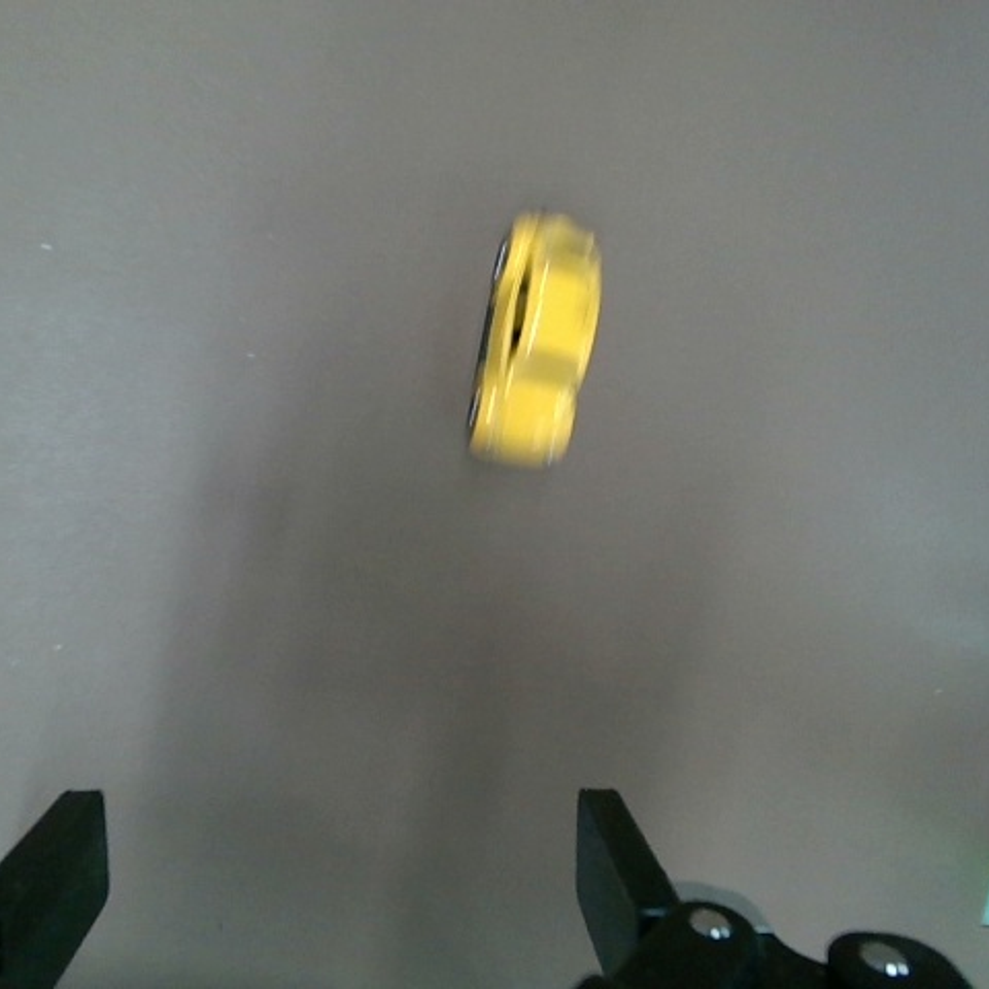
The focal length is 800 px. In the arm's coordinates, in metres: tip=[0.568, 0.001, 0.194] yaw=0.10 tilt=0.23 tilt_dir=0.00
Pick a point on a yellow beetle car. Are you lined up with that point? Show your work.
Yellow beetle car: at (540, 328)
Where the gripper would land: (270, 595)
Error right in the image ~ 0.106 m
Error up in the image ~ 0.113 m
Image right, in the arm's axes = (cos(yaw), sin(yaw)) = (cos(0.10), sin(0.10)) = (0.995, 0.100)
Image up, in the arm's axes = (-sin(yaw), cos(yaw)) = (-0.100, 0.995)
Move = error right * image right + error up * image up = 0.106 * (0.995, 0.100) + 0.113 * (-0.100, 0.995) = (0.094, 0.123) m
Goal = tip + move = (0.568, 0.001) + (0.094, 0.123) = (0.662, 0.124) m
Length of the move = sqrt(0.094**2 + 0.123**2) = 0.155 m
Lined up (within 0.02 m)? 0.155 >= 0.02, so no
